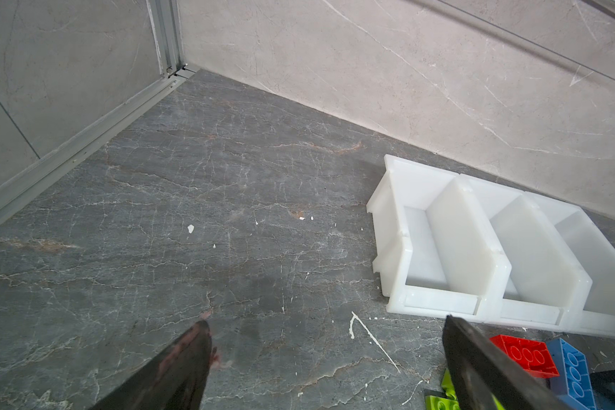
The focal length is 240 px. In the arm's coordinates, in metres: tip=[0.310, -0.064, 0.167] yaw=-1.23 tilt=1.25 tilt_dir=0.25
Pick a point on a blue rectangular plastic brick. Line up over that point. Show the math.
Blue rectangular plastic brick: pixel (570, 386)
Going straight down, the gripper lands at: (278, 399)
Error right in the image ≈ 0.315 m
Error up in the image ≈ 0.017 m
Image right, in the arm's axes = (cos(yaw), sin(yaw)) = (cos(-1.23), sin(-1.23)) = (0.334, -0.942)
Image up, in the arm's axes = (-sin(yaw), cos(yaw)) = (0.942, 0.334)
Move = error right · image right + error up · image up = 0.315 · (0.334, -0.942) + 0.017 · (0.942, 0.334) = (0.121, -0.291) m
Target = tip + move = (0.310, -0.064) + (0.121, -0.291) = (0.431, -0.355) m
Length of the move = √(0.121² + (-0.291)²) = 0.315 m
Lined up to begin with (within 0.02 m)? 0.315 ≥ 0.02, so no
